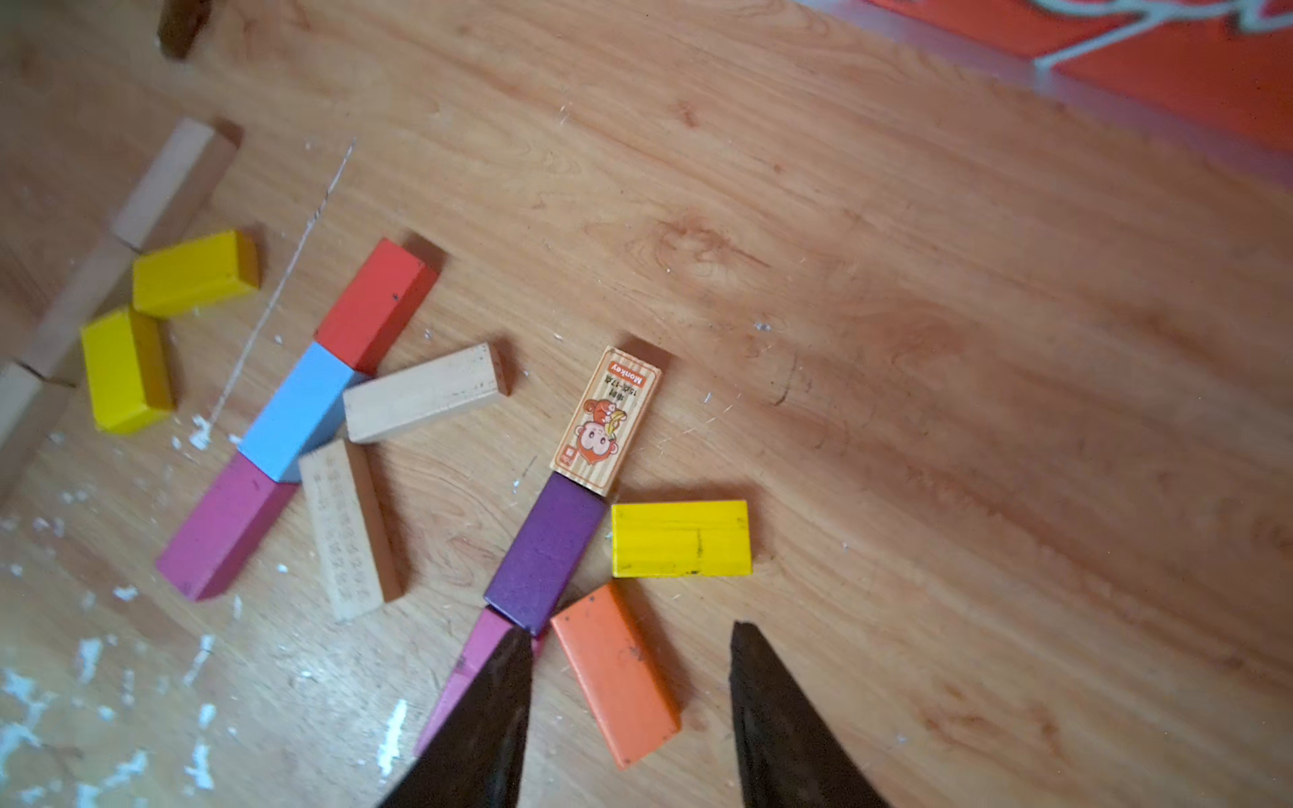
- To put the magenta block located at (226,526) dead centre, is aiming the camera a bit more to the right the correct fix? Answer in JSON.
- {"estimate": "no"}
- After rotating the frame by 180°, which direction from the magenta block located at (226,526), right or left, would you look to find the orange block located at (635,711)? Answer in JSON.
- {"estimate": "left"}
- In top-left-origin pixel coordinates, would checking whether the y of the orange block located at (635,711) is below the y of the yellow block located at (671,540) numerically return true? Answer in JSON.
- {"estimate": "no"}
